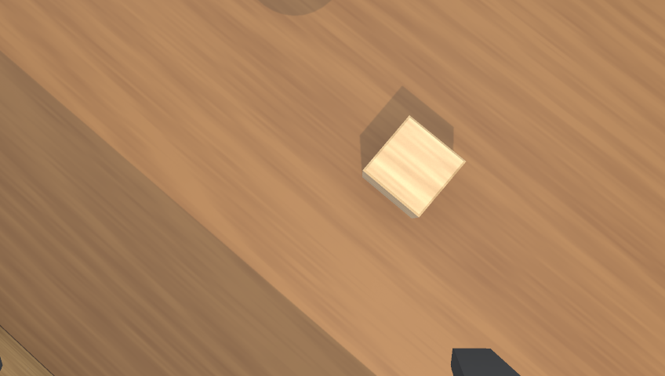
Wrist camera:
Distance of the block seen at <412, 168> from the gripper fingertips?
8.9 in, roughly.

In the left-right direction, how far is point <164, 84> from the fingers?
3.9 in to the left.

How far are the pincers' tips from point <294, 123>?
Something like 10.8 in.

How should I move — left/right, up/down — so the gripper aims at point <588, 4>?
Correction is 7.9 in to the right and 2.2 in up.

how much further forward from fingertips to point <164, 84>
Something like 11.5 in.

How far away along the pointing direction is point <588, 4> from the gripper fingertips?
11.7 in along the approach axis.

